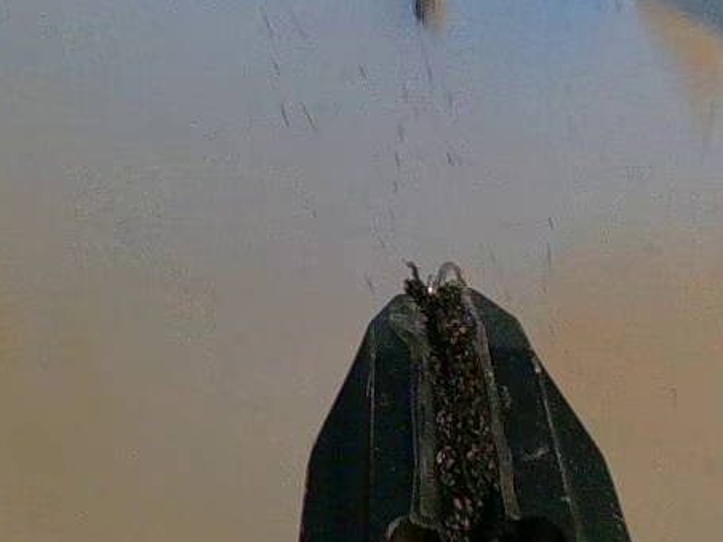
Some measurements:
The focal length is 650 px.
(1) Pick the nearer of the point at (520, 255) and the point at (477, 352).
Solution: The point at (477, 352).
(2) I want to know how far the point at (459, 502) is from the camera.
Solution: 7.1 cm.
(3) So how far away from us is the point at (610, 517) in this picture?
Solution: 7.0 cm.
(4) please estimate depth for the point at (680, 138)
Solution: 16.0 cm.
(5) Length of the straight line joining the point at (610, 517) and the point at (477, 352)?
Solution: 2.6 cm.
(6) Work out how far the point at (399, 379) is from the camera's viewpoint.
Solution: 8.4 cm.
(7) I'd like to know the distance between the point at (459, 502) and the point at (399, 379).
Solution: 1.8 cm.
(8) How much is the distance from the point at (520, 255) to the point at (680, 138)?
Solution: 5.8 cm.
